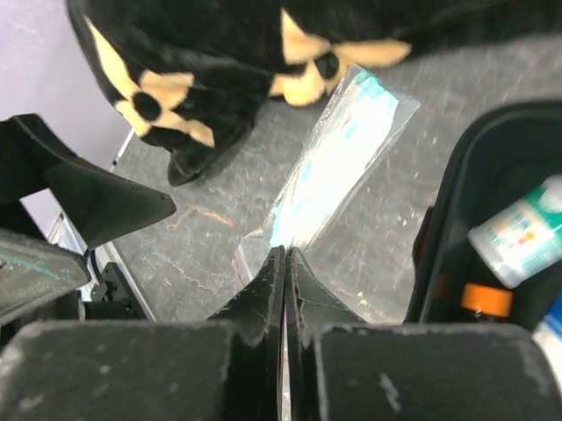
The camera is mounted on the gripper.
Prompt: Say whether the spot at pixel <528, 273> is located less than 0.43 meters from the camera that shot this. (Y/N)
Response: Y

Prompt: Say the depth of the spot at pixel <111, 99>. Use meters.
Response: About 0.432 meters.

